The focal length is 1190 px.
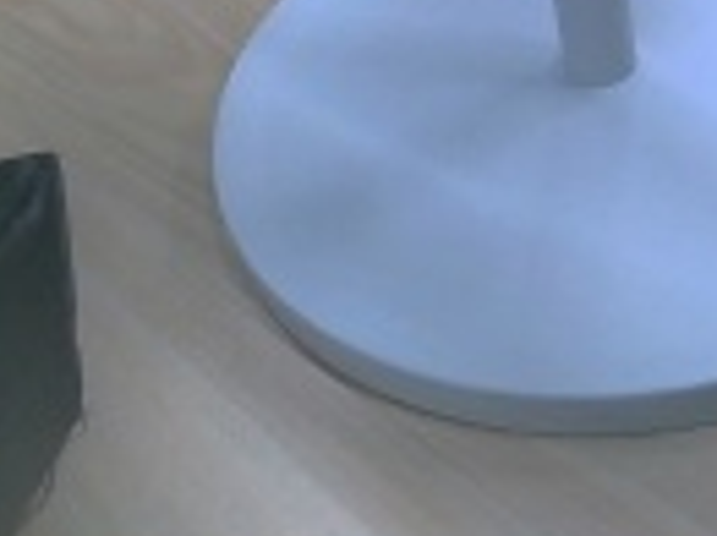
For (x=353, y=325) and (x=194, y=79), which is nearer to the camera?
(x=353, y=325)

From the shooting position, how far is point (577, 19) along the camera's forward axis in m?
0.28

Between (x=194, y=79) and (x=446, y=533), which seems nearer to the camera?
(x=446, y=533)

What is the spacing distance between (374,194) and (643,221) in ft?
0.21

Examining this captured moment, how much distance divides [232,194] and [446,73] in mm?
65

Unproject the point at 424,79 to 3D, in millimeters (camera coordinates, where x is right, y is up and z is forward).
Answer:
(18, 51, 314)

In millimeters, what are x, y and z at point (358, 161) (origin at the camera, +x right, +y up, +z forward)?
(1, 27, 299)

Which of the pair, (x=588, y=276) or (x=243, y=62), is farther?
(x=243, y=62)

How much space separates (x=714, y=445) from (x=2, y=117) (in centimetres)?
23.7

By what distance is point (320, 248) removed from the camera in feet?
0.92

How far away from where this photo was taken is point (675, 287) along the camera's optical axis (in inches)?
9.76

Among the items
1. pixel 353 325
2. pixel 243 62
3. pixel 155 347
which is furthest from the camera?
pixel 243 62

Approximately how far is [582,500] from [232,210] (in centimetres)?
11.4

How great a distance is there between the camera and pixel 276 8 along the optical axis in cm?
35.2

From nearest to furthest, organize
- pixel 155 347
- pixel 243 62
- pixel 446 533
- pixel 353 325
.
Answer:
1. pixel 446 533
2. pixel 353 325
3. pixel 155 347
4. pixel 243 62

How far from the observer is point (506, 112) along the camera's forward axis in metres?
0.30

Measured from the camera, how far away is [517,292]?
0.848 ft

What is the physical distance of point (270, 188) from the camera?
30.0 centimetres

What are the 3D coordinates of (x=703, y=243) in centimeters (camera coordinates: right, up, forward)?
(7.5, 0.5, 25.3)

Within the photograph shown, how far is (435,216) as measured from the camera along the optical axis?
0.918ft

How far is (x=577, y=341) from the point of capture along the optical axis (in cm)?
24.5

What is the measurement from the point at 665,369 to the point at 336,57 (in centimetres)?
13.9

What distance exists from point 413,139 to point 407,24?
0.160 feet
